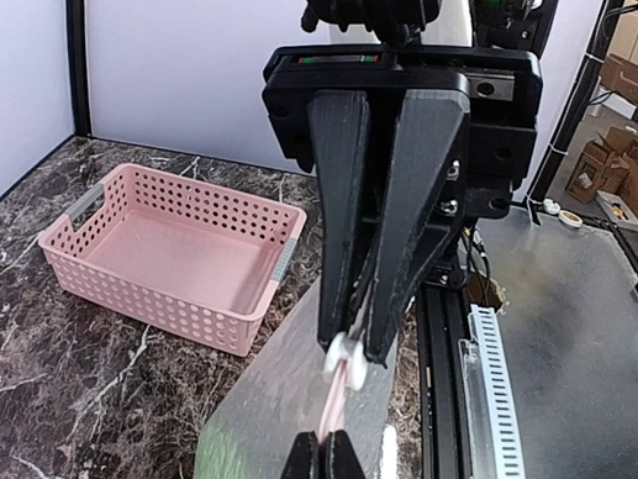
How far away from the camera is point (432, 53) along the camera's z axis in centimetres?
13.0

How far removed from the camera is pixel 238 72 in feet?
2.458

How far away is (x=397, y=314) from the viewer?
12.1cm

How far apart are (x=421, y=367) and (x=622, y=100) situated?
0.638 m

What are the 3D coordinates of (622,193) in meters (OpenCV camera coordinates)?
(2.445, -0.349, 2.790)

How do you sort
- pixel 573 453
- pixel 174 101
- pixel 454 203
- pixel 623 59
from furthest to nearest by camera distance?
pixel 623 59, pixel 174 101, pixel 573 453, pixel 454 203

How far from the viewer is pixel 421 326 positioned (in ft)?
1.803

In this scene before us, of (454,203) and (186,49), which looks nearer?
(454,203)

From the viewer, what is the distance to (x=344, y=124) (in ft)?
0.414

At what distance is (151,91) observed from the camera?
79.3cm

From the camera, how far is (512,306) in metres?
0.604

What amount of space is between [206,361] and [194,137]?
0.539 meters

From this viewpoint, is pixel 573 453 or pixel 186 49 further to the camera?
pixel 186 49

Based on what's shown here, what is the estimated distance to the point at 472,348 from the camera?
0.530 m

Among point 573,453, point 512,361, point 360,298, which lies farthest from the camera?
point 512,361

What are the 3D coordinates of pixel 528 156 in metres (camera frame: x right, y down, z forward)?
(0.076, -0.030, 0.139)

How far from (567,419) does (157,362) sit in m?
0.513

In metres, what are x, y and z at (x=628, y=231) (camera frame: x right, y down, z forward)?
(2.272, -0.038, 2.534)

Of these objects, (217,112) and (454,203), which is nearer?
(454,203)

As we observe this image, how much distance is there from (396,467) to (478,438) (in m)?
0.106

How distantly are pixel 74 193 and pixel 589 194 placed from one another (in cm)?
333.5

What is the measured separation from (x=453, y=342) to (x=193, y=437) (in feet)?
1.138

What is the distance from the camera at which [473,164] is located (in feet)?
0.490
